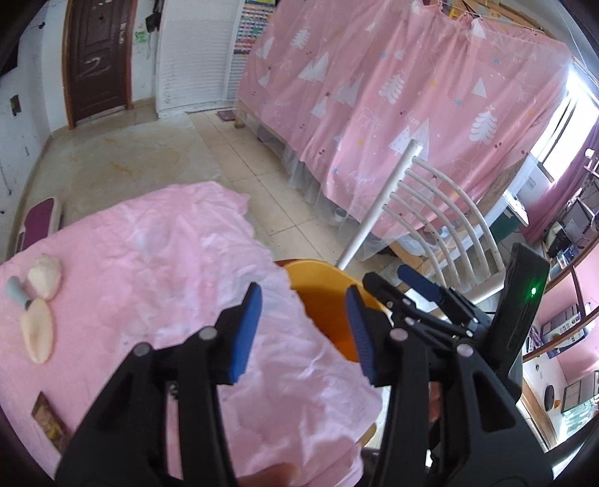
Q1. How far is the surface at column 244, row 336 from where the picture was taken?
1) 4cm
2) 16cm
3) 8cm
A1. 3) 8cm

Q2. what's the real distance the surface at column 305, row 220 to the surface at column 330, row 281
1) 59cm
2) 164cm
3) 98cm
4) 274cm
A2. 3) 98cm

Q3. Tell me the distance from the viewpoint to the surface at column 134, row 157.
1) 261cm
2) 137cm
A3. 2) 137cm

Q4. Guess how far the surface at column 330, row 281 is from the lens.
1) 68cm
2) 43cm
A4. 2) 43cm

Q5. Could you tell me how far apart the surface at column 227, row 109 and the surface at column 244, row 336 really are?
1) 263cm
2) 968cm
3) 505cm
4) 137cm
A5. 1) 263cm

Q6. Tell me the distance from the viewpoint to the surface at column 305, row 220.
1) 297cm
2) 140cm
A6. 2) 140cm

